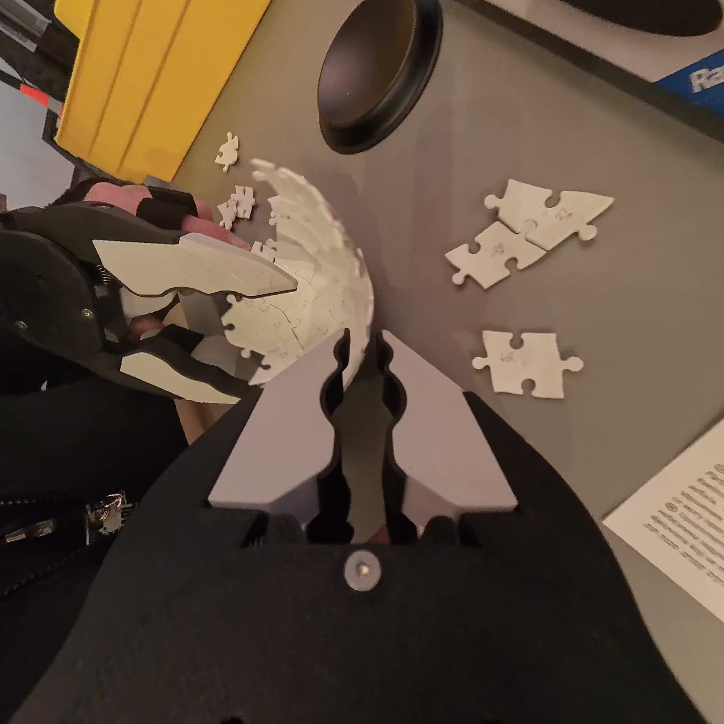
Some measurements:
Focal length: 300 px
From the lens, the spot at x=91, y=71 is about 0.259 m away.
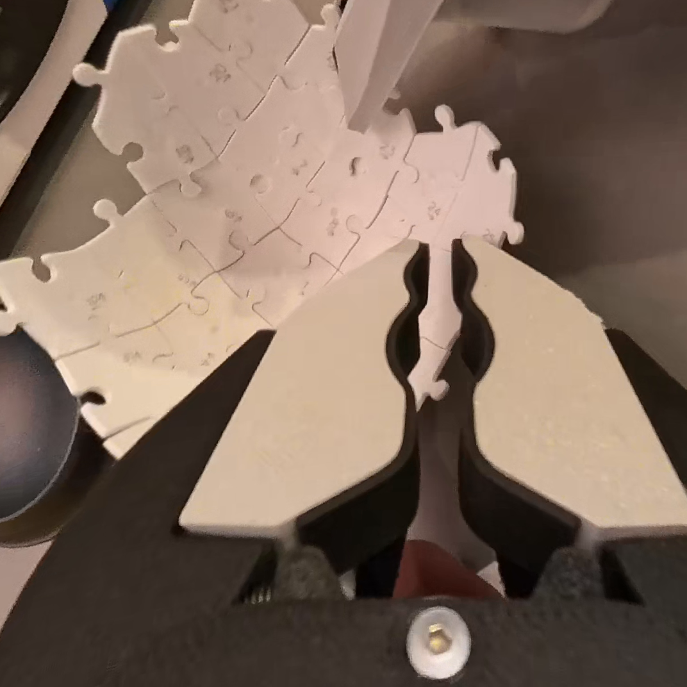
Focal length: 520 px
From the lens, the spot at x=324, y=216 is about 0.162 m away.
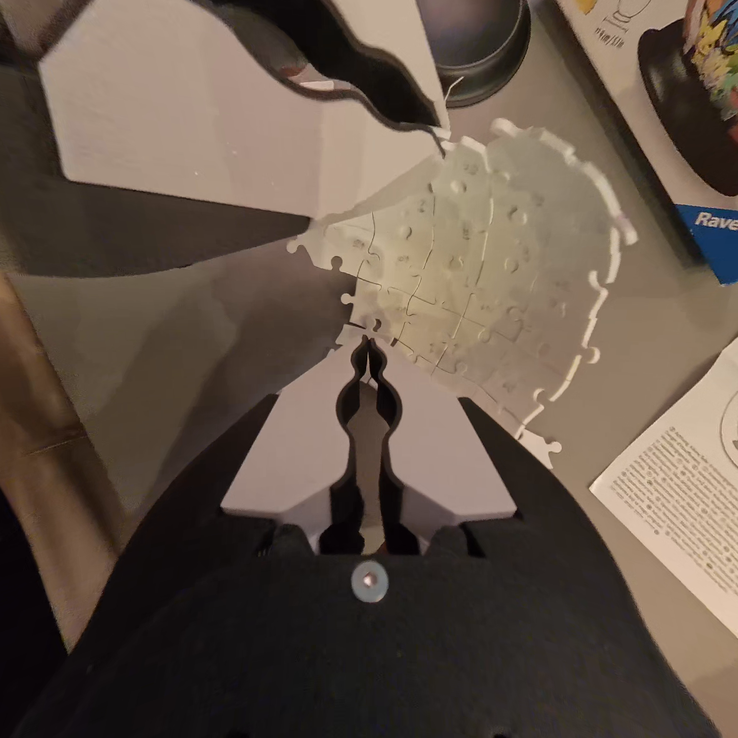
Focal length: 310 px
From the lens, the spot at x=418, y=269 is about 0.147 m away.
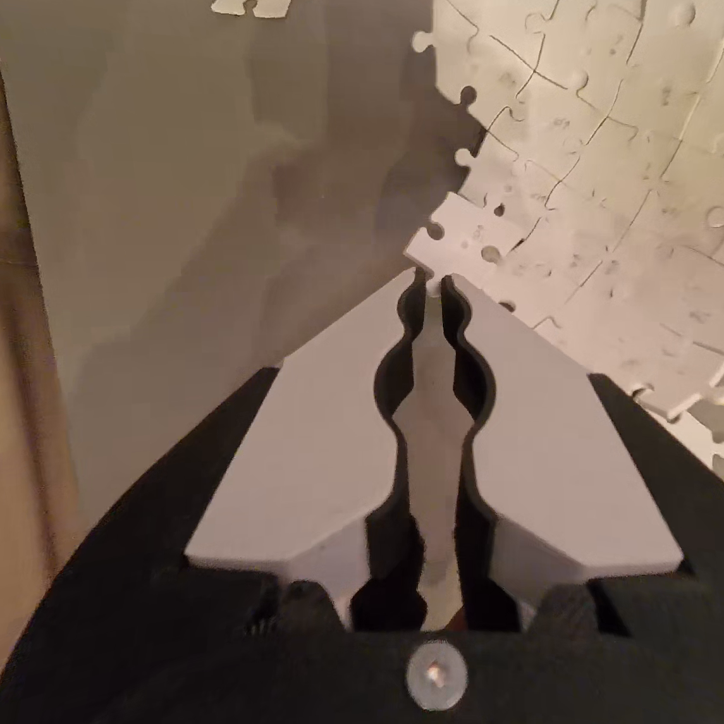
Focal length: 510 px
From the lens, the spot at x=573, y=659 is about 0.050 m away.
